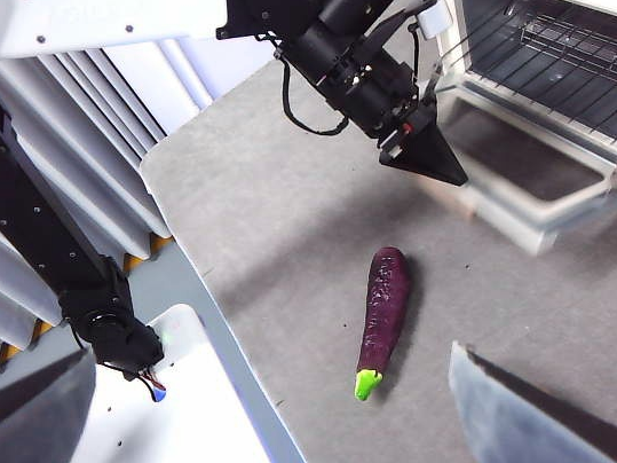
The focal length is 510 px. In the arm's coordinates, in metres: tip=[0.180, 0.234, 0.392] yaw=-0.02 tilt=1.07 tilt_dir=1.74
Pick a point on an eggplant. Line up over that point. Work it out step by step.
Eggplant: pixel (389, 282)
Where the gripper would land: below the picture
Gap right in the picture ≈ 0.008 m
Gap up in the picture ≈ 0.252 m
Picture right, in the arm's axes = (cos(yaw), sin(yaw)) = (cos(-0.02), sin(-0.02)) = (1.000, -0.020)
Picture up, in the arm's axes = (-sin(yaw), cos(yaw)) = (0.020, 1.000)
Move = gap right * picture right + gap up * picture up = 0.008 * (1.000, -0.020) + 0.252 * (0.020, 1.000) = (0.013, 0.252) m
Target = tip + move = (0.180, 0.234) + (0.013, 0.252) = (0.193, 0.486) m
Length of the move = sqrt(0.013^2 + 0.252^2) = 0.252 m
Lined up to begin with (within 0.02 m)? 0.252 >= 0.02, so no
